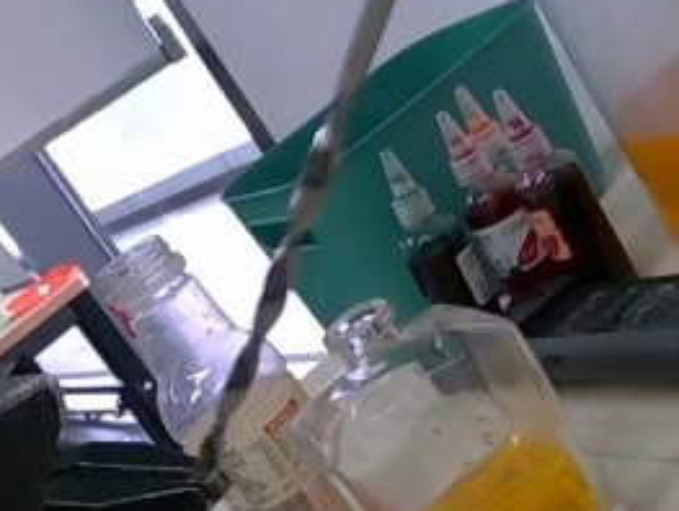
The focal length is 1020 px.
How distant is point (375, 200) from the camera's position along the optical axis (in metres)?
0.640

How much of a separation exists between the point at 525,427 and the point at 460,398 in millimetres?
27

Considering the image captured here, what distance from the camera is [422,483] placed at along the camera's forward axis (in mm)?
368

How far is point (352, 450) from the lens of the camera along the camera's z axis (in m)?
0.367

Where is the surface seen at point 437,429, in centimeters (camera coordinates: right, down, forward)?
(3.5, 6.4, 36.9)

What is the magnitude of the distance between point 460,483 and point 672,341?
0.143 meters

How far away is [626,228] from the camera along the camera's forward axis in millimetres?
680

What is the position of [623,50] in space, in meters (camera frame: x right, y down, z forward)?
(0.146, -0.105, 0.538)

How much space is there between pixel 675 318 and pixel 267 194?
297 millimetres

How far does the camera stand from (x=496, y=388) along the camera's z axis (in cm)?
37.1

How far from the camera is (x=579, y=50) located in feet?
1.863

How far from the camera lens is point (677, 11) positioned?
1.671 ft

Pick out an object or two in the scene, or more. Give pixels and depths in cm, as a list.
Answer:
- square bottle (486,483): 37.4 cm

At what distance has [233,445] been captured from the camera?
0.441 meters
